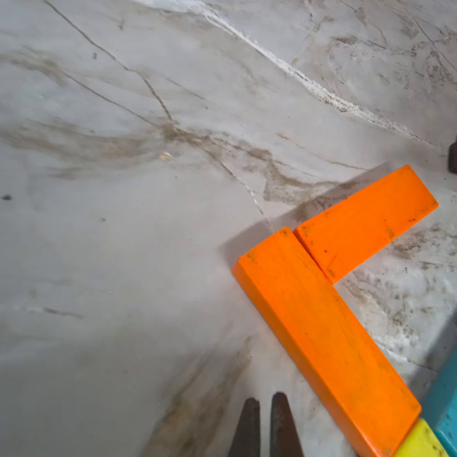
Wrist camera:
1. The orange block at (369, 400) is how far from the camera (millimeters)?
107 mm
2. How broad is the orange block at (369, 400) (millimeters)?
31 mm
